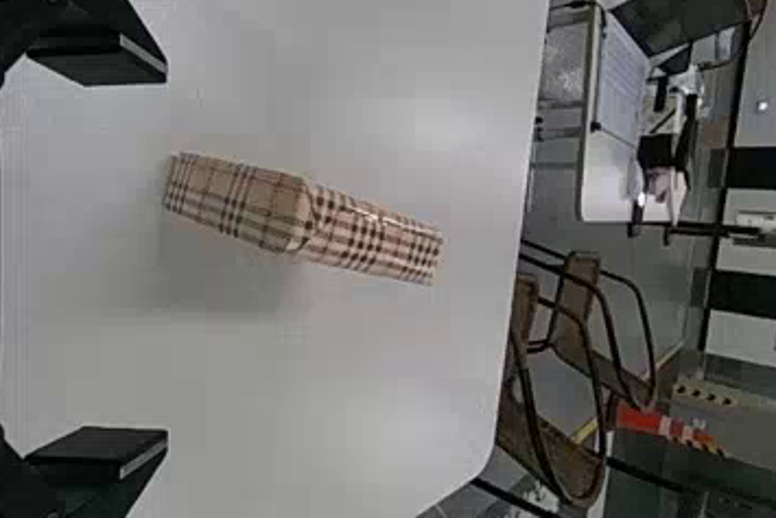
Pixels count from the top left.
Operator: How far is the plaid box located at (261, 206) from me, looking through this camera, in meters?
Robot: 0.188 meters.
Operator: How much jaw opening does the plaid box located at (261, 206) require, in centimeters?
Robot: Maybe 2.7 centimeters.
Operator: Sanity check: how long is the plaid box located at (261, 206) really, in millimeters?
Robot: Best guess, 140 millimeters.
